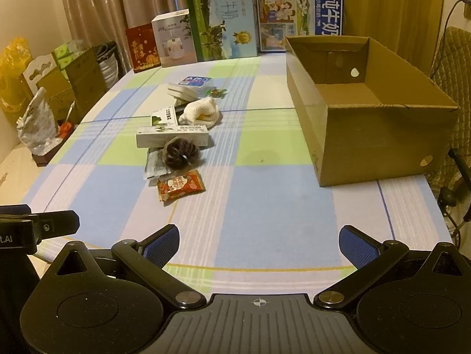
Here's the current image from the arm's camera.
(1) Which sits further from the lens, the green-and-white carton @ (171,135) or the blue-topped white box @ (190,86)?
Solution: The blue-topped white box, it's more distant.
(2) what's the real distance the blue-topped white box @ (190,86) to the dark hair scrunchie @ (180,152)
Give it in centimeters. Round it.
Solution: Roughly 26 cm.
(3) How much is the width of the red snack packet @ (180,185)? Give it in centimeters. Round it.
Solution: Best guess: 3 cm.
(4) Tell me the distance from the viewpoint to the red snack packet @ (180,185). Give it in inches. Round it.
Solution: Roughly 13 in.
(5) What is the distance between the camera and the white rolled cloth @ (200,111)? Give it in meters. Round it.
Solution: Somewhere near 0.45 m.
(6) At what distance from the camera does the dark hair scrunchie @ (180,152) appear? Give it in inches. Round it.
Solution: Maybe 14 in.
